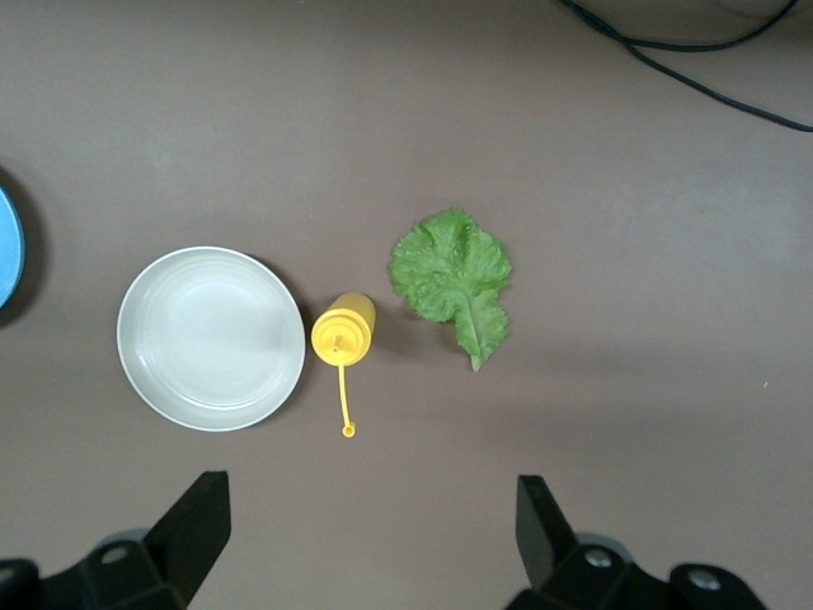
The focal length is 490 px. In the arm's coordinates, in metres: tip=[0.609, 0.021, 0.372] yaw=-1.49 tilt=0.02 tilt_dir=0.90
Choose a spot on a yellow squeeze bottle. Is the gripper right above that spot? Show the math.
Yellow squeeze bottle: pixel (343, 329)
Going straight down, the gripper lands at: (400, 325)
Gap right in the image: about -0.041 m
Gap up in the image: about 0.019 m
Image right, in the arm's axes = (cos(yaw), sin(yaw)) = (cos(-1.49), sin(-1.49)) = (0.081, -0.997)
Image up, in the arm's axes = (-sin(yaw), cos(yaw)) = (0.997, 0.081)
Move = gap right * image right + gap up * image up = -0.041 * (0.081, -0.997) + 0.019 * (0.997, 0.081) = (0.016, 0.042) m
Goal = tip + move = (0.609, 0.021) + (0.016, 0.042) = (0.625, 0.063) m
Length of the move = sqrt(0.016^2 + 0.042^2) = 0.045 m
Lined up (within 0.02 m)? 0.045 >= 0.02, so no
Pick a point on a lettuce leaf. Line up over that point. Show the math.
Lettuce leaf: pixel (450, 270)
Going straight down, the gripper lands at: (400, 325)
Gap right in the image: about 0.053 m
Gap up in the image: about 0.061 m
Image right, in the arm's axes = (cos(yaw), sin(yaw)) = (cos(-1.49), sin(-1.49)) = (0.081, -0.997)
Image up, in the arm's axes = (-sin(yaw), cos(yaw)) = (0.997, 0.081)
Move = gap right * image right + gap up * image up = 0.053 * (0.081, -0.997) + 0.061 * (0.997, 0.081) = (0.065, -0.048) m
Goal = tip + move = (0.609, 0.021) + (0.065, -0.048) = (0.674, -0.027) m
Length of the move = sqrt(0.065^2 + (-0.048)^2) = 0.081 m
Lined up before moving (within 0.02 m)? 0.081 >= 0.02, so no
